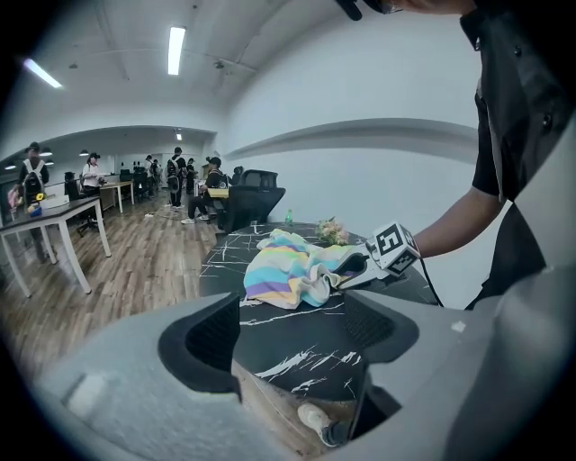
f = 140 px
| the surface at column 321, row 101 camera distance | 36.3 in |
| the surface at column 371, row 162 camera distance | 34.0 in |
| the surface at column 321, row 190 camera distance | 48.5 in |
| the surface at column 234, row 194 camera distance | 39.9 in |
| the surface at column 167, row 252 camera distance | 53.6 in |
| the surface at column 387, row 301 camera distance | 2.5 in |
